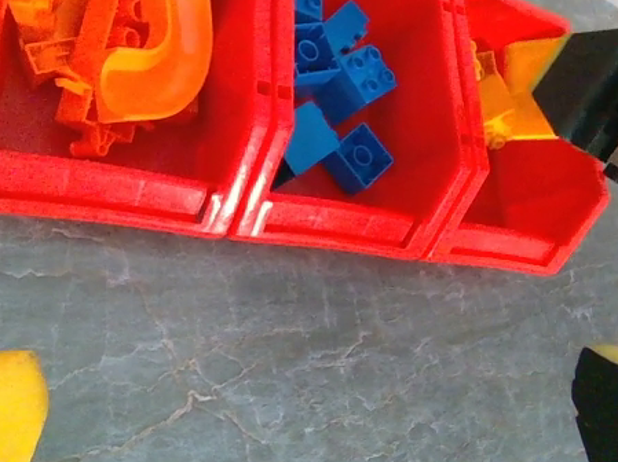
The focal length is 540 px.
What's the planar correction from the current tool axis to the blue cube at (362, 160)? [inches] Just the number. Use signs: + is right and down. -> 1.4, 2.5
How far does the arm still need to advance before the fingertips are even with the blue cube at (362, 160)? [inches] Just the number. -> 9.2
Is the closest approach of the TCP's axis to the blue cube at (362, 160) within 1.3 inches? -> No
